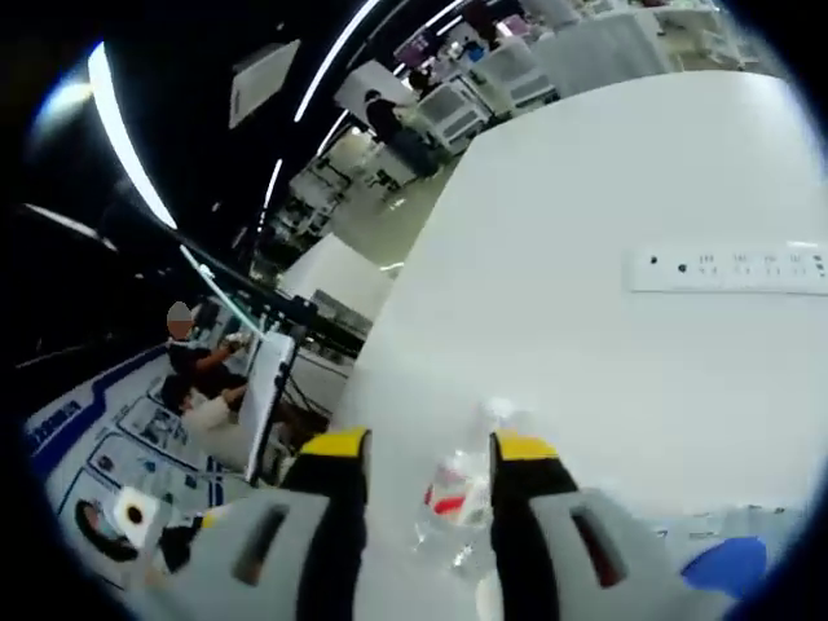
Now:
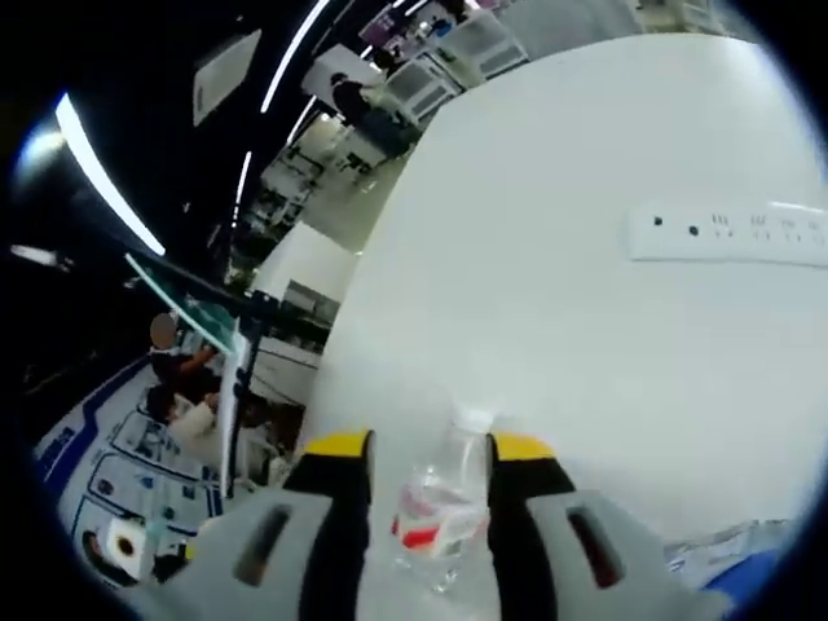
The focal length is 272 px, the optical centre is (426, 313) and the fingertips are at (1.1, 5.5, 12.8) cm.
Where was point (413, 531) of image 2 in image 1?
[443, 499]
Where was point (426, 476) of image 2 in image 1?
[456, 456]
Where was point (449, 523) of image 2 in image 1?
[474, 493]
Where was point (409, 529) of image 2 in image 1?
[440, 499]
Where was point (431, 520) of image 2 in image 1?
[460, 489]
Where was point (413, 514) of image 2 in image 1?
[445, 485]
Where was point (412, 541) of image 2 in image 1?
[442, 507]
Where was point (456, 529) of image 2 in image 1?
[479, 499]
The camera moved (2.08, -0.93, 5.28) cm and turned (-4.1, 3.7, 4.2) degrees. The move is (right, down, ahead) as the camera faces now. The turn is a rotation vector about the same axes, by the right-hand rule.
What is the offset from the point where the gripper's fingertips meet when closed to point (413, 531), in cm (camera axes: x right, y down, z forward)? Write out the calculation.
In image 1: (443, 499)
Lens distortion: too large to triangulate
Depth ≈ 13.8 cm
Right of the camera ≈ -0.8 cm
Down from the camera ≈ 14.5 cm
Offset = (right, down, depth) - fingertips = (-0.8, 14.5, 13.8) - (1.1, 5.5, 12.8) = (-1.9, 9.0, 1.0) cm
Is that point where the fingertips would close? no
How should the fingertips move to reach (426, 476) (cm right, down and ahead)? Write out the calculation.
In image 1: (456, 456)
Lens distortion: too large to triangulate
Depth ≈ 15.8 cm
Right of the camera ≈ 0.0 cm
Down from the camera ≈ 10.9 cm
Offset = (right, down, depth) - fingertips = (0.0, 10.9, 15.8) - (1.1, 5.5, 12.8) = (-1.1, 5.4, 3.0) cm
Is that point where the fingertips would close? no
